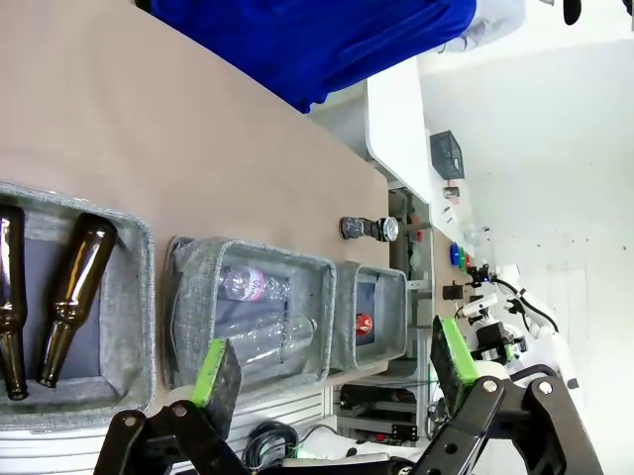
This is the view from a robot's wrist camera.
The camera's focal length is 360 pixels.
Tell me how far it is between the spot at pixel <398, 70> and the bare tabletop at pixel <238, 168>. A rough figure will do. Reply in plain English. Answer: My estimate is 116 cm.
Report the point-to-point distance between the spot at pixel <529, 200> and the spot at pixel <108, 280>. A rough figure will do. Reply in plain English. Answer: Close to 342 cm.
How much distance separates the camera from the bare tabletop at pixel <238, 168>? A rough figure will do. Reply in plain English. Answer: That's 60 cm.
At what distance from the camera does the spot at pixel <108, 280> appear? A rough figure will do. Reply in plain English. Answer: Maybe 38 cm.
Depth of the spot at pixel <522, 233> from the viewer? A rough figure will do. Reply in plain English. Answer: It's about 297 cm away.
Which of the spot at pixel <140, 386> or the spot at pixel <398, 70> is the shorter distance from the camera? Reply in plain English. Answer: The spot at pixel <140, 386> is the nearer one.
